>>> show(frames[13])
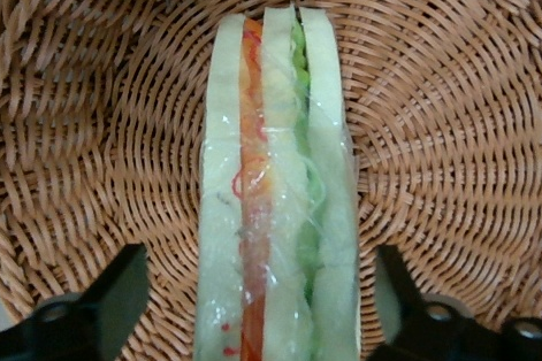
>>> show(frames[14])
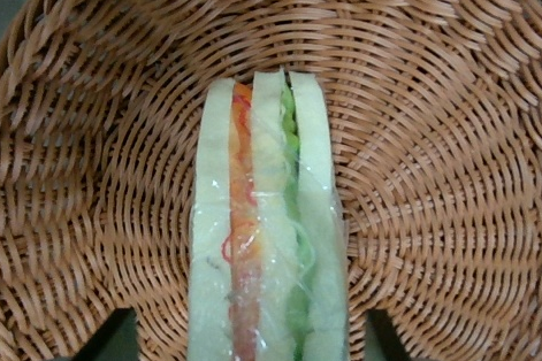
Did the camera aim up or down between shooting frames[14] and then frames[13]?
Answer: down
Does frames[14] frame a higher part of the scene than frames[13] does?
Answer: yes
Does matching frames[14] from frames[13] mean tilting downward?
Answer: no
